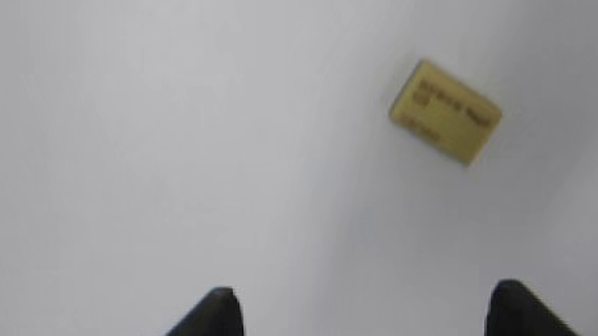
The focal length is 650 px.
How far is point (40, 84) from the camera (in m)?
0.214
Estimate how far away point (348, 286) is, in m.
0.245
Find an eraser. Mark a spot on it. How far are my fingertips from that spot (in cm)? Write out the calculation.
Where the fingertips would meet: at (369, 334), depth ≈ 12.1 cm
Eraser: at (445, 111), depth ≈ 21.1 cm
Ahead = object depth - fingertip depth = 21.1 - 12.1 = 9.0 cm
Right of the fingertips ≈ 2.4 cm
Down from the fingertips ≈ -5.4 cm
Straight-line distance = √(ahead² + right² + down²) = √(9.0² + 2.4² + (-5.4)²) = 10.8 cm
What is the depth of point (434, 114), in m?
0.211
